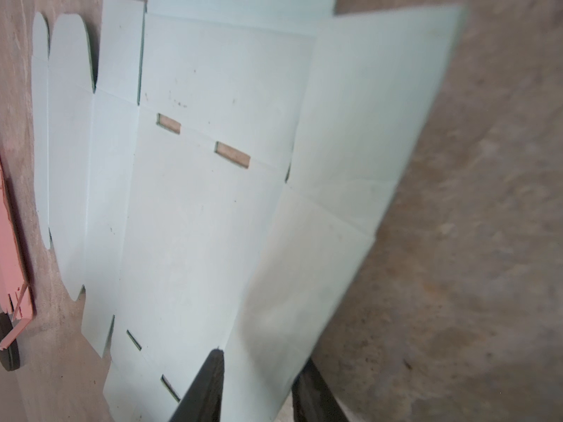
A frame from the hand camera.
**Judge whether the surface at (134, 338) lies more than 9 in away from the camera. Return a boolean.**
false

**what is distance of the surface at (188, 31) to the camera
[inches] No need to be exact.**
The surface at (188, 31) lies at roughly 4 in from the camera.

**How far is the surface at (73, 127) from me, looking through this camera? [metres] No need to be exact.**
The surface at (73, 127) sits 0.17 m from the camera.

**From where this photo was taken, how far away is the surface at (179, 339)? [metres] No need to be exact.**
Seen from the camera, the surface at (179, 339) lies at a depth of 0.12 m.

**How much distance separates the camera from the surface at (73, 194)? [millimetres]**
The surface at (73, 194) lies at roughly 179 mm from the camera.

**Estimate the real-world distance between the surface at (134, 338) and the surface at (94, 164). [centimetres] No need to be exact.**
From the surface at (134, 338) to the surface at (94, 164) it is 12 cm.

